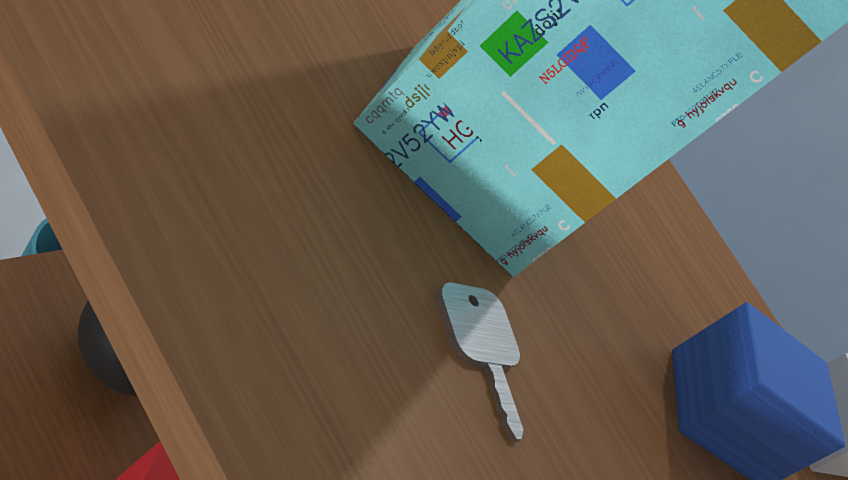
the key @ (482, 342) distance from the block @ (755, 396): 4 inches.
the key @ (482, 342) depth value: 13 inches.
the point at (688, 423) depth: 15 inches.
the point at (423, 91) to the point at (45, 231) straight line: 21 inches.
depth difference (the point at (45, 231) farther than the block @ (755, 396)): 17 inches.
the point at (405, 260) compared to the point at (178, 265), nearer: The point at (178, 265).
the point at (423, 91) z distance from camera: 14 inches.
